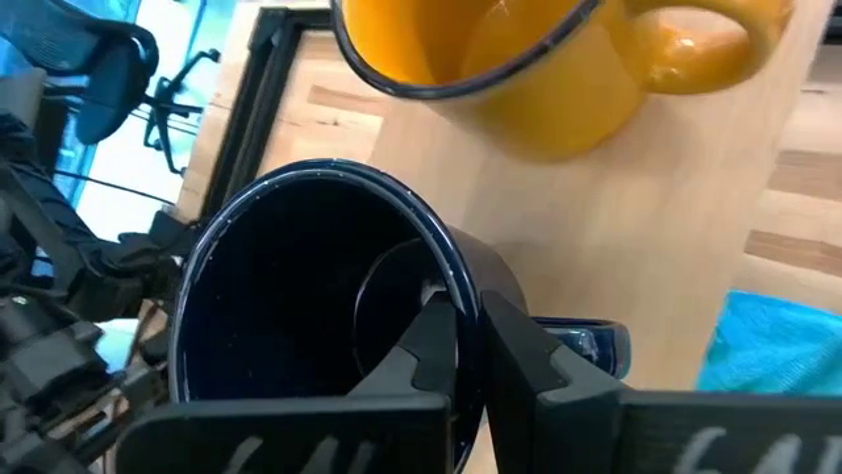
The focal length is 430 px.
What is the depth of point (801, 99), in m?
0.275
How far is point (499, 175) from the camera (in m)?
0.221
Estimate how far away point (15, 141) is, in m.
0.527
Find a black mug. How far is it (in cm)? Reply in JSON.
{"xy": [284, 329], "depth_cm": 14.8}
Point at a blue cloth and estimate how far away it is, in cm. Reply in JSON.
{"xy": [776, 342], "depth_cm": 25.1}
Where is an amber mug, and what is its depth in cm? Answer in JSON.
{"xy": [536, 70], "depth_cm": 12.2}
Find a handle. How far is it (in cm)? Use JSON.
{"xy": [703, 61], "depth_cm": 14.8}
